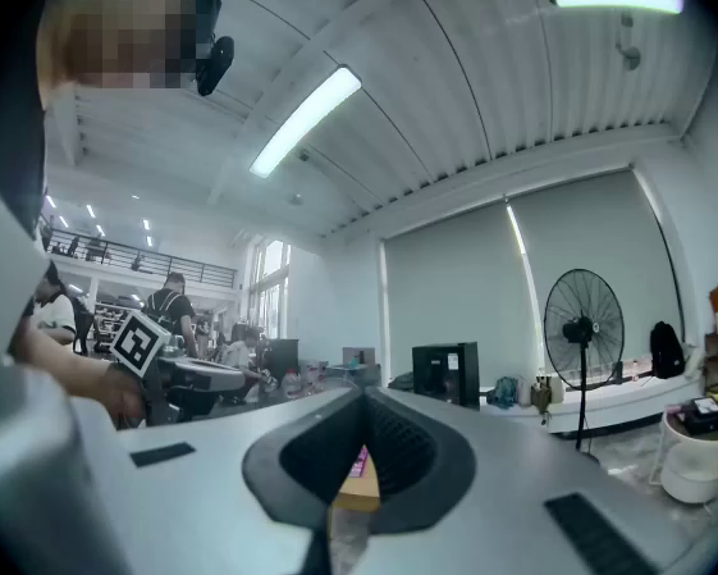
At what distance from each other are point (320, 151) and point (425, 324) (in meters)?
2.29

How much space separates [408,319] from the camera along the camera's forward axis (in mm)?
2443

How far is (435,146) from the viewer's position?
1664 millimetres

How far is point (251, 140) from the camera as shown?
4.776 ft

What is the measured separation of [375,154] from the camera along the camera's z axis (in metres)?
1.79

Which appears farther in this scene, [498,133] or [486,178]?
[486,178]

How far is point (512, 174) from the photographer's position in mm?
1628

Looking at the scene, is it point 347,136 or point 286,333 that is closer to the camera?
point 347,136

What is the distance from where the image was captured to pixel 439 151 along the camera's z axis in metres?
1.72

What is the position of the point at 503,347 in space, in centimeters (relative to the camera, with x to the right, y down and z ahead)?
(151.2, 62.7, 167.7)

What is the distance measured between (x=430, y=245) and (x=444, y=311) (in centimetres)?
89.8

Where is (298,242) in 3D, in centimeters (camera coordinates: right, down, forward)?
(-100.3, -74.9, 310.3)

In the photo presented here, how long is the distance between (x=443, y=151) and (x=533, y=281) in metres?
1.66

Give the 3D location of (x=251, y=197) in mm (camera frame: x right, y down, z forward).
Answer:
(-1445, -1206, 2280)

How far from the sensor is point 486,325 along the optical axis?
1834mm

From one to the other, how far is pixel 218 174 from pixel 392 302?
2615 mm

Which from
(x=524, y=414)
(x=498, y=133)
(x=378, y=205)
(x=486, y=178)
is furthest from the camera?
(x=378, y=205)

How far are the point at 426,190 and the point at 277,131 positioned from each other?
1.85m

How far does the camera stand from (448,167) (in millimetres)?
1921

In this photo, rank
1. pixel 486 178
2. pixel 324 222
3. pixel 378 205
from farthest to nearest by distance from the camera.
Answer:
1. pixel 324 222
2. pixel 378 205
3. pixel 486 178

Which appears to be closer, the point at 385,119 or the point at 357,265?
the point at 385,119

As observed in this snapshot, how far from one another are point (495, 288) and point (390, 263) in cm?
145.7

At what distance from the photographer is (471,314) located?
1963mm
